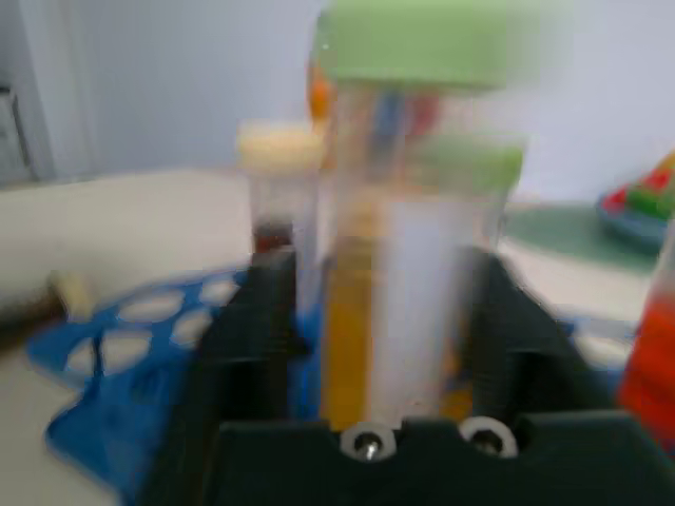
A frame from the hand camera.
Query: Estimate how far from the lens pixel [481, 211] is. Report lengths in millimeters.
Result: About 100 mm from the camera.
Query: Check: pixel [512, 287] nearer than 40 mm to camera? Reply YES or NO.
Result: NO
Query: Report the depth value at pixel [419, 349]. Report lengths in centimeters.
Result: I'd estimate 10.2 cm.
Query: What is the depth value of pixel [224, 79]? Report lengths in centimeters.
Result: Somewhere near 87.4 cm.
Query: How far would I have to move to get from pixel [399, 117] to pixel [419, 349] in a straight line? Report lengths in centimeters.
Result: ~5.4 cm
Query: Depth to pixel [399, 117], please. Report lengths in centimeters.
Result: I'd estimate 8.6 cm.
